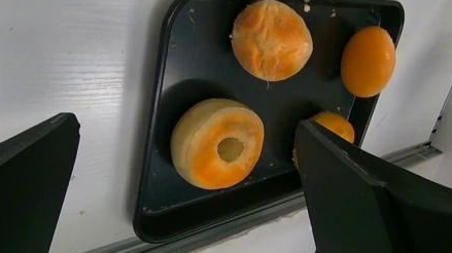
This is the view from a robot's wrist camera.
**Question:** How far must the end effector move forward until its tips are level with the tray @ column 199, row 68?
A. 26.8cm
B. 14.4cm
**Answer:** B

**Question:** How far left or right should I steer the arm to line up with the tray?
**Answer:** 0.3cm right

